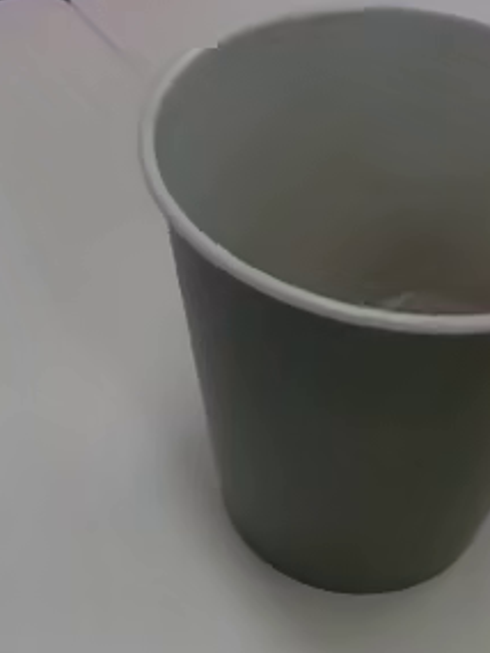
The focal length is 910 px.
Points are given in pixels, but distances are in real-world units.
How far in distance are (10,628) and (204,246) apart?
0.817 feet

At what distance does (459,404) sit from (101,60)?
587mm

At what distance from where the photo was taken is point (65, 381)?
0.57m

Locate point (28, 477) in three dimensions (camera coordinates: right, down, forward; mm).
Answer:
(-123, 87, 518)

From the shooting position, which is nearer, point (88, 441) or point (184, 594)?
point (184, 594)

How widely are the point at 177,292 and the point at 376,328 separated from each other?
347mm

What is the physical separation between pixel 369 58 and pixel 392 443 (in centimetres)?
19.4

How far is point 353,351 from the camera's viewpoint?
30.5cm

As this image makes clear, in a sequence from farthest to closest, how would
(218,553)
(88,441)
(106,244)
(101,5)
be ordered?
(101,5) → (106,244) → (88,441) → (218,553)

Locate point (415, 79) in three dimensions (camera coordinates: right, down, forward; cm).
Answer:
(8.1, -11.5, 44.7)

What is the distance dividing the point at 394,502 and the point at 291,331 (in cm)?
11.8

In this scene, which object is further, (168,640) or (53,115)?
(53,115)

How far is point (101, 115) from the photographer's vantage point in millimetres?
767

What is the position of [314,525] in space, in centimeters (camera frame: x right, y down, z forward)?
(3.3, 9.4, 41.7)

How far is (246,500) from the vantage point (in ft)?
1.47

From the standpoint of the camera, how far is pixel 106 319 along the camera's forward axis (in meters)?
0.61

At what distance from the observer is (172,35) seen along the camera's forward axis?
2.799 feet

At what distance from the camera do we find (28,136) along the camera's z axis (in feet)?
2.45

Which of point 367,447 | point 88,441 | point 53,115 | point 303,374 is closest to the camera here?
point 303,374

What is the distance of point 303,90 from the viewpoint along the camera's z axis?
446 millimetres

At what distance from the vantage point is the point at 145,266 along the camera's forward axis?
645 mm

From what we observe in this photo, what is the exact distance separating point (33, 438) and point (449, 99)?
29.6 cm

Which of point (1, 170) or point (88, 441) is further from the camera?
point (1, 170)
